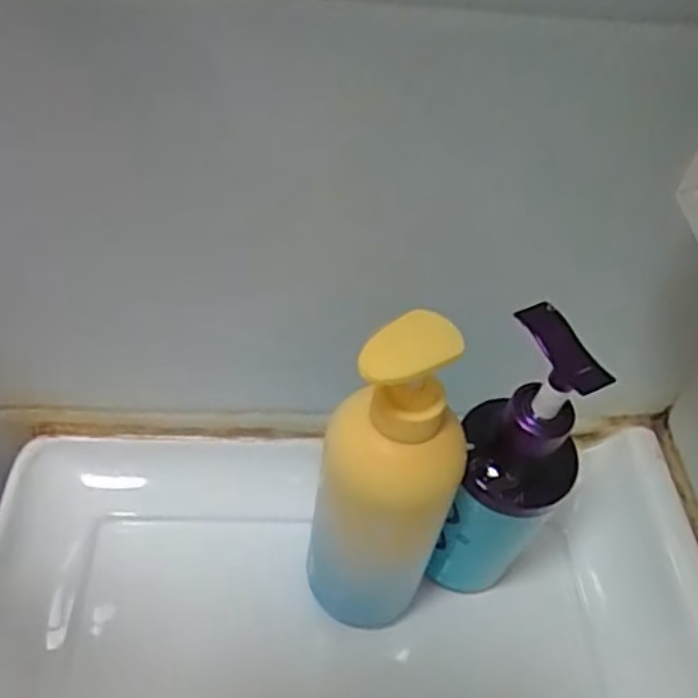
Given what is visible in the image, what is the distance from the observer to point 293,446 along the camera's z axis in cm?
55.1

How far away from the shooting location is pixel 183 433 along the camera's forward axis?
54.0cm

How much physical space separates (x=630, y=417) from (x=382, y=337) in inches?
12.27

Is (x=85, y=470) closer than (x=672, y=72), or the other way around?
(x=672, y=72)

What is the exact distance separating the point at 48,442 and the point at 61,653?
139 millimetres

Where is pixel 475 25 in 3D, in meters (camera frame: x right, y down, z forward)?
(0.059, -0.150, 0.347)

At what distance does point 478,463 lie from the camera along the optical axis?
439 millimetres

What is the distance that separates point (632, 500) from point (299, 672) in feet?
0.853

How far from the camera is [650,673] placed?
1.517 ft

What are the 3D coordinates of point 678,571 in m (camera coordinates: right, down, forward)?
(0.217, 0.146, 0.492)

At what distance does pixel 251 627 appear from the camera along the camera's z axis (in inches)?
20.41

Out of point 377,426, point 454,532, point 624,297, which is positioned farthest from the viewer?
point 624,297

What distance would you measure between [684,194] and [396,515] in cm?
21.3

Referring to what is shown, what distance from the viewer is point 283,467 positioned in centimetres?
54.4

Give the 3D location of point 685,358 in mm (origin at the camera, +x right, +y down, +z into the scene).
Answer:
(238, 7, 529)

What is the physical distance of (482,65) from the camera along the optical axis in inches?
14.57

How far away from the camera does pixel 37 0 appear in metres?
0.317

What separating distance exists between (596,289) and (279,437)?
0.246 m

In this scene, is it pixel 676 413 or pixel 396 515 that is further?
pixel 676 413

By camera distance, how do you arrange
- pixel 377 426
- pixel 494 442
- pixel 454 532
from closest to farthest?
pixel 377 426
pixel 494 442
pixel 454 532

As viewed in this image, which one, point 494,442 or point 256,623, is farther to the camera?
point 256,623

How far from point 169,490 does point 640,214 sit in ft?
1.198

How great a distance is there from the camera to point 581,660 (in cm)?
47.9
